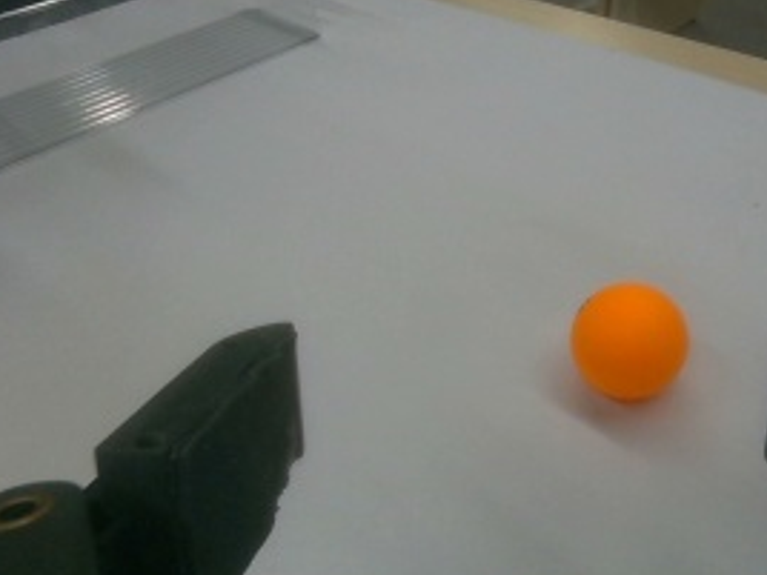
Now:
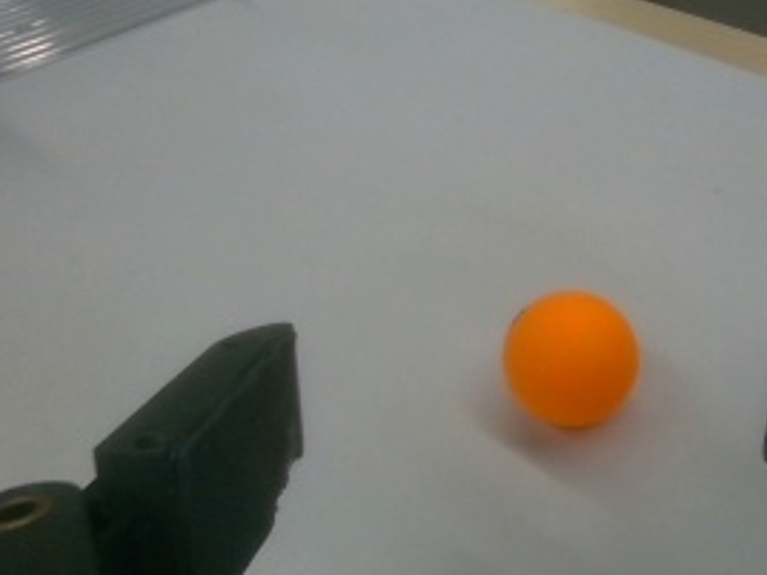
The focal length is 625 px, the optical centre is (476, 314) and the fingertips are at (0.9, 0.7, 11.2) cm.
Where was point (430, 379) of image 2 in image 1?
[504, 362]
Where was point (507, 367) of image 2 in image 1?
[575, 347]
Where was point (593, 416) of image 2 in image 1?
[649, 389]
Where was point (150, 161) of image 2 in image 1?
[251, 183]
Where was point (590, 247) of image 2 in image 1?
[641, 254]
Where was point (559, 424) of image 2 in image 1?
[618, 397]
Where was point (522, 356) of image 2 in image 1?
[587, 338]
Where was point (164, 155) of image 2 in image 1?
[262, 179]
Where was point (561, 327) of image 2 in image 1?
[621, 314]
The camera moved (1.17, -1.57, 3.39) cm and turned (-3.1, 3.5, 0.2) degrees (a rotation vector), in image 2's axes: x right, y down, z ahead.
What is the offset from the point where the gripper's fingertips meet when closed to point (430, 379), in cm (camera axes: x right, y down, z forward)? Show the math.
Same point in image 1: (504, 362)
Lens distortion: small
Without the rotation = (504, 362) rotated by (3.1, -3.5, -0.2) degrees = (466, 328)
Disparity in y = 328 - 379 = -51 px
Pixels from centre = 328 - 314 = 14 px
Depth = (focal length * move down - pixels from centre * move ahead) / disparity = (625 * (-1.57) - 14 * 3.39) / (-51) = (-981.25 - 47.46) / (-51) = -1028.71 / (-51) = 20.2 cm
Right of the camera = (x - centre x) * depth / focal length = (430 - 476) * 20.2 / 625 = -1.5 cm
Down from the camera = (y - centre y) * depth / focal length = (379 - 314) * 20.2 / 625 = 2.1 cm
Offset = (right, down, depth) - fingertips = (-1.5, 2.1, 20.2) - (0.9, 0.7, 11.2) = (-2.4, 1.4, 9.0) cm
Between the fingers? no
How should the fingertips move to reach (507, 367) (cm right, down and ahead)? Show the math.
Same point in image 1: (575, 347)
Lens distortion: small
Without the rotation = (575, 347) rotated by (3.1, -3.5, -0.2) degrees = (536, 313)
Disparity in y = 313 - 367 = -54 px
Pixels from centre = 313 - 314 = -1 px
Depth = (focal length * move down - pixels from centre * move ahead) / disparity = (625 * (-1.57) - (-1) * 3.39) / (-54) = (-981.25 - (-3.39)) / (-54) = -977.86 / (-54) = 18.1 cm
Right of the camera = (x - centre x) * depth / focal length = (507 - 476) * 18.1 / 625 = 0.9 cm
Down from the camera = (y - centre y) * depth / focal length = (367 - 314) * 18.1 / 625 = 1.5 cm
Offset = (right, down, depth) - fingertips = (0.9, 1.5, 18.1) - (0.9, 0.7, 11.2) = (0.0, 0.8, 6.9) cm
Between the fingers? no
